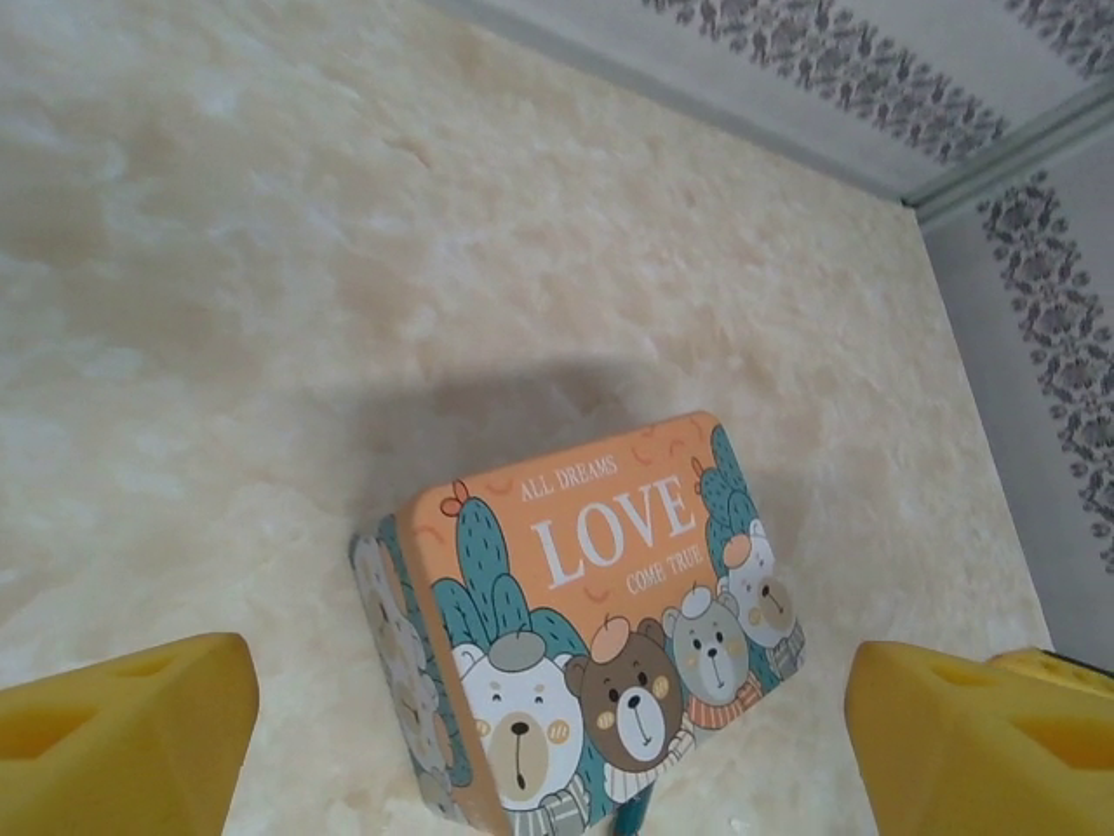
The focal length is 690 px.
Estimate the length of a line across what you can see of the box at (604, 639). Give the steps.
Real span ≈ 18.3 cm
Endpoints: (394, 703), (782, 586)
Span in the image = √((782 − 394)² + (703 − 586)²) = 405 px
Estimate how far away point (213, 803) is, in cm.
8.5
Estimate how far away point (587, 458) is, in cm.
28.3
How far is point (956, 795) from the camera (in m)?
0.071
